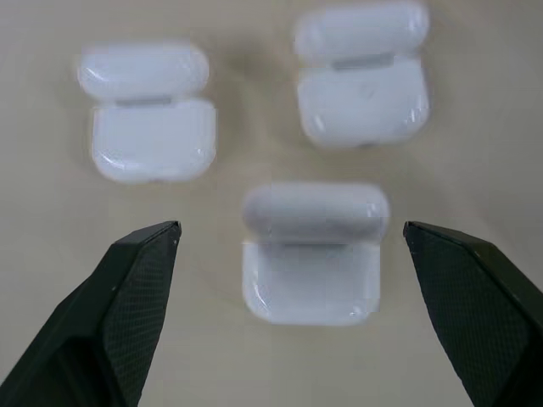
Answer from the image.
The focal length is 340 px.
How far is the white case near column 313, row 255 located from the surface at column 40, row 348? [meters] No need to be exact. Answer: 0.07 m
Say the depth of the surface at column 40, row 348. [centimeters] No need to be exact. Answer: 6 cm
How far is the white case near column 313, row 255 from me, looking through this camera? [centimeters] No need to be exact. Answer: 11 cm
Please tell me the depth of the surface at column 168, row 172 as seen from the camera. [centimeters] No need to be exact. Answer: 12 cm
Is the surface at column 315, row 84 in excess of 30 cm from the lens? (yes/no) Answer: no
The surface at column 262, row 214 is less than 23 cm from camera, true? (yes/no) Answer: yes
